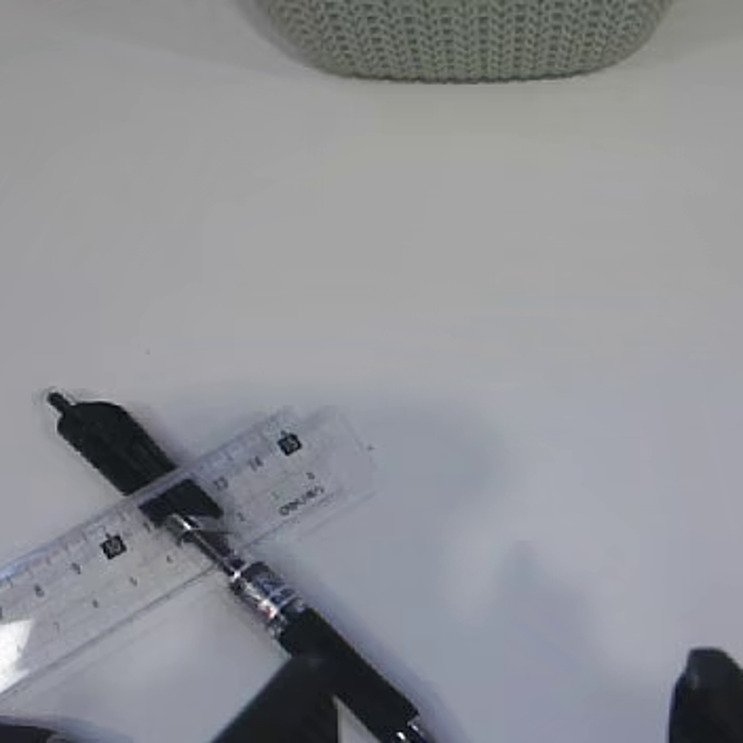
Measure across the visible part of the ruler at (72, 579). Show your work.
Real size ≈ 2.7 cm
Edges: (51, 542), (105, 635)
Size in the image = √((105 − 51)² + (635 − 542)²) = 108 px
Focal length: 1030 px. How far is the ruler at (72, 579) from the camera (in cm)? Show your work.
Distance from the camera = focal length × real size / size in the image = 1030 × 2.7 / 108 = 25.8 cm
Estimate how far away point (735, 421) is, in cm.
28.1
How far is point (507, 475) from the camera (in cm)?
27.5
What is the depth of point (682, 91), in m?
0.322
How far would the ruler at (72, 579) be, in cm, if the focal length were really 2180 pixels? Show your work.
Distance from the camera = focal length × real size / size in the image = 2180 × 2.7 / 108 = 54.5 cm
